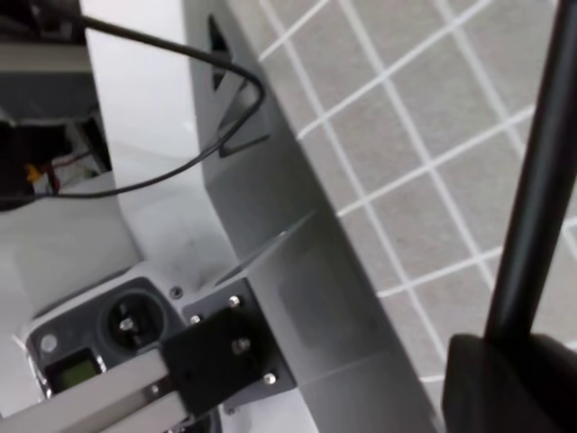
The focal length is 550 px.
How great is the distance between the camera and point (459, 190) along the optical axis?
26.9cm

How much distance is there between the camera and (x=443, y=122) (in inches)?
10.51

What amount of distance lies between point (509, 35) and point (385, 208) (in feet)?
0.34

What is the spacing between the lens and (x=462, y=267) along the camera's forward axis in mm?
278

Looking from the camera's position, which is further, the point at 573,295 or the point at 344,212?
the point at 344,212

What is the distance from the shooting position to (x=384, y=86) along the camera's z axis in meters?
0.28

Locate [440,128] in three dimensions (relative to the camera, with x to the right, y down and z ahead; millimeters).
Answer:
(79, -51, 268)

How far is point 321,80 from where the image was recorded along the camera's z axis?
309mm

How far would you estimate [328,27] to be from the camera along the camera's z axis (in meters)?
0.30

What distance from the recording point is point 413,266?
0.30 m

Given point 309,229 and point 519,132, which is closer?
point 519,132

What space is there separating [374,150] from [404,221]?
0.04 m

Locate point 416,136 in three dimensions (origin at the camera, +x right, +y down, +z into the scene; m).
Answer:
(0.069, -0.049, 0.278)

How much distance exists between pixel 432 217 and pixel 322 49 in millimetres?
111

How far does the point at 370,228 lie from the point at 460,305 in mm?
63

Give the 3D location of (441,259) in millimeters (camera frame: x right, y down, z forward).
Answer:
(84, 14, 284)

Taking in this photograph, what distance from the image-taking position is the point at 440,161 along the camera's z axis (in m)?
0.27

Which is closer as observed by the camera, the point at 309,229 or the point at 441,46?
the point at 441,46

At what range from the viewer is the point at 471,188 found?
265mm

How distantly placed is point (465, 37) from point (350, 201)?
0.10 meters
